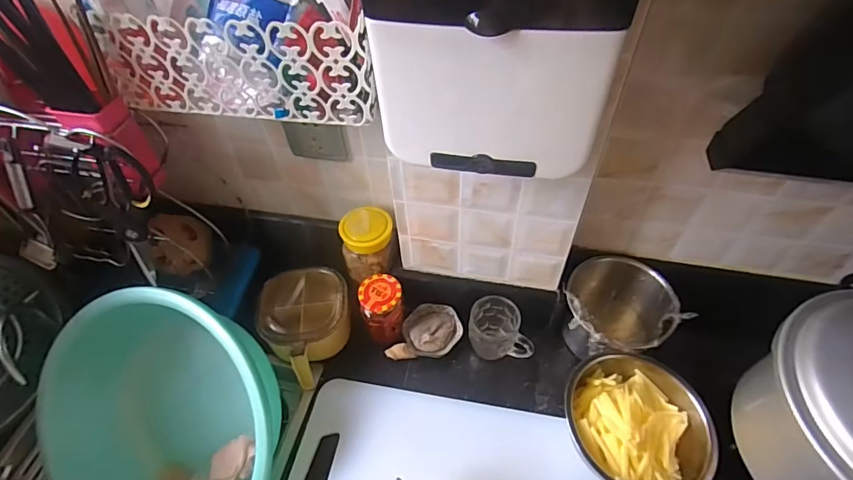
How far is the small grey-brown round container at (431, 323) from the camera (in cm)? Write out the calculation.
Endpoints: (402, 331), (462, 331)
True size ≈ 10.0 cm
Size in the image = 462 - 402 = 60 px
Focal length ≈ 450 px
Distance from the camera = focal length · true size / size in the image = 450 · 10.0 / 60 = 75.0 cm
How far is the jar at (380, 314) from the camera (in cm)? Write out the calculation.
Endpoints: (378, 273), (387, 345)
True size ≈ 11.6 cm
Size in the image = √((387 - 378)² + (345 - 273)²) = 73 px
Distance from the camera = focal length · true size / size in the image = 450 · 11.6 / 73 = 71.5 cm
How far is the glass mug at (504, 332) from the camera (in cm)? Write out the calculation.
Endpoints: (470, 344), (533, 344)
True size ≈ 9.8 cm
Size in the image = 533 - 470 = 63 px
Distance from the camera = focal length · true size / size in the image = 450 · 9.8 / 63 = 70.0 cm
